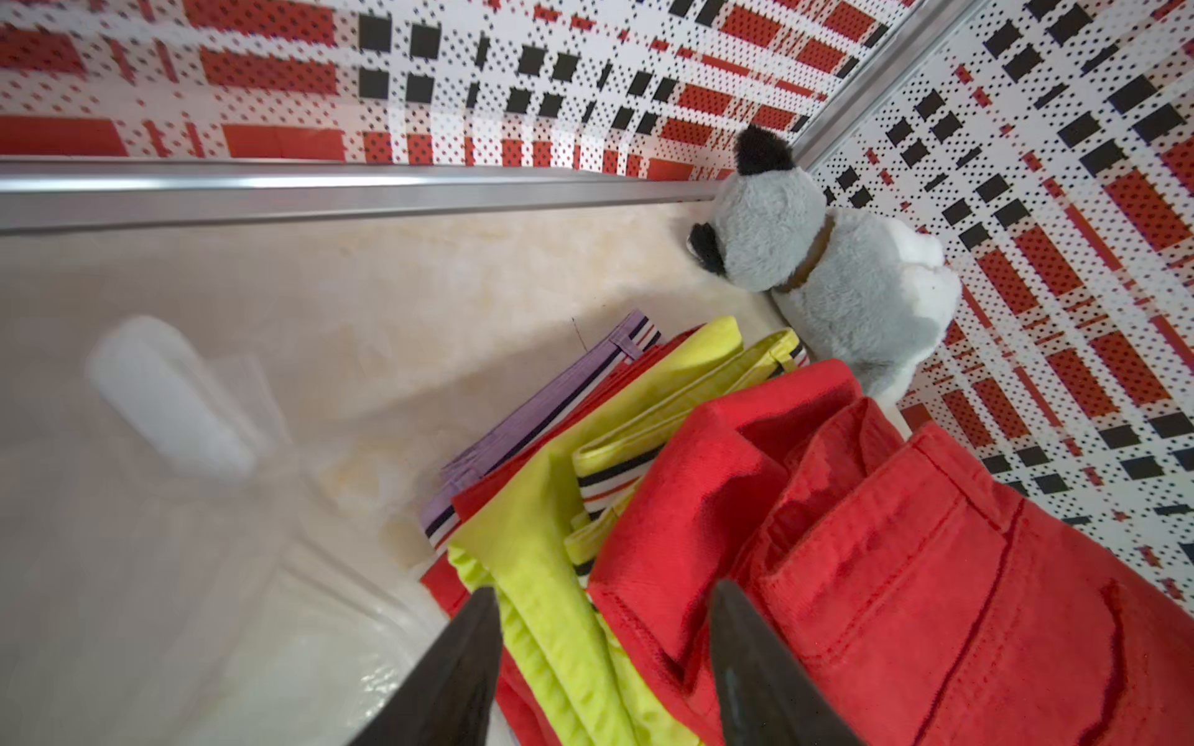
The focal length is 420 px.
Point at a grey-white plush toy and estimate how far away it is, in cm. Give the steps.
Pixel: (864, 288)
Edges: (717, 197), (940, 342)
Size in the image = √((940 - 717)² + (342 - 197)²) = 266 px
Physical size ≈ 22.6 cm
Distance = focal length × physical size / size in the image = 420 × 22.6 / 266 = 35.7 cm
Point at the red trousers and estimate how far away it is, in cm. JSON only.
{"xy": [964, 623], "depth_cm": 16.4}
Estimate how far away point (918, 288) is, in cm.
35.4
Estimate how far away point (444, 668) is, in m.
0.069
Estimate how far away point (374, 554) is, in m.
0.207
